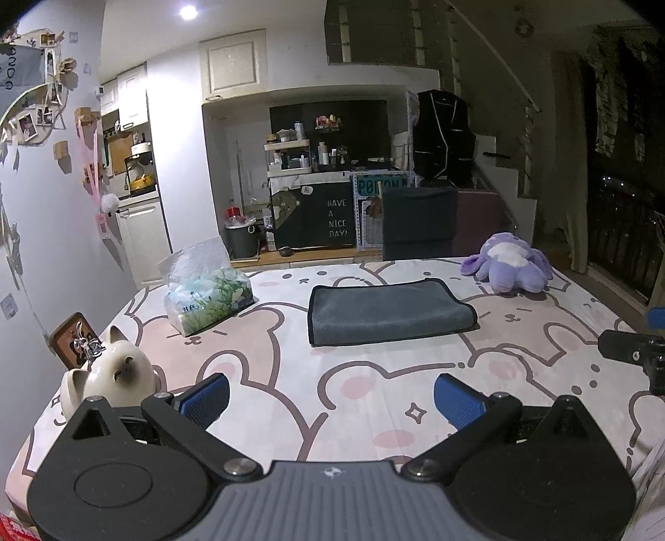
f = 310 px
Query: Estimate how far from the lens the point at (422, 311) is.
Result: 55.4 centimetres
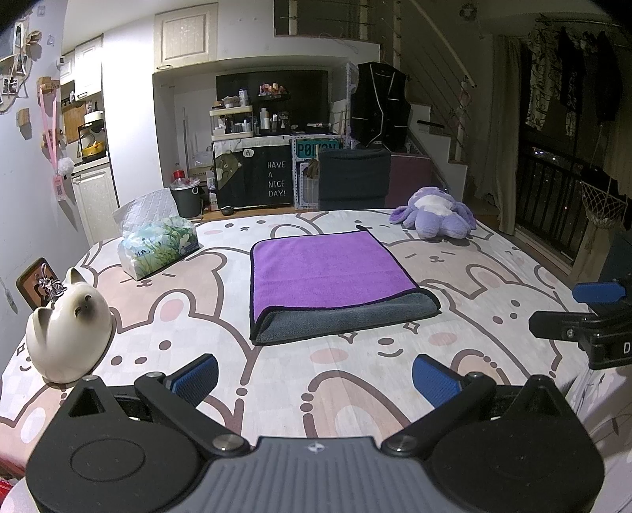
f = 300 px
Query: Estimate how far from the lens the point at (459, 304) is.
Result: 46.8 centimetres
